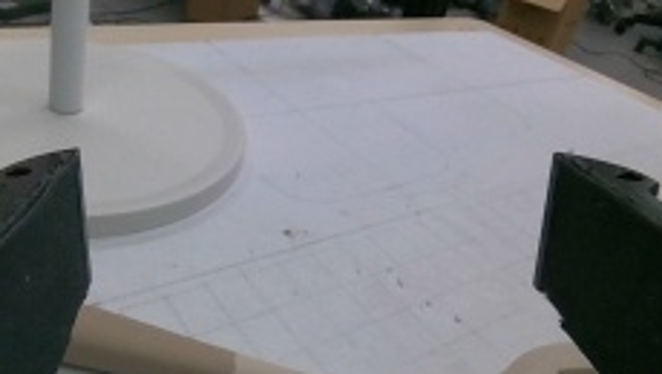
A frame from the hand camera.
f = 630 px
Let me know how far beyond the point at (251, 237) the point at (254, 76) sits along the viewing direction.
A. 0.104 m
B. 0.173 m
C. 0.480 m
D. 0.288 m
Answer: B. 0.173 m
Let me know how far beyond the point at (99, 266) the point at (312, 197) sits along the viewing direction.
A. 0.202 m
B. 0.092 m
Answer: B. 0.092 m
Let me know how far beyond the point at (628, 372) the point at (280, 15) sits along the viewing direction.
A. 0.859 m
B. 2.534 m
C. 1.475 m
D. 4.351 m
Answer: B. 2.534 m
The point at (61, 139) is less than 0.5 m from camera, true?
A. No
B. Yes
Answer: B. Yes
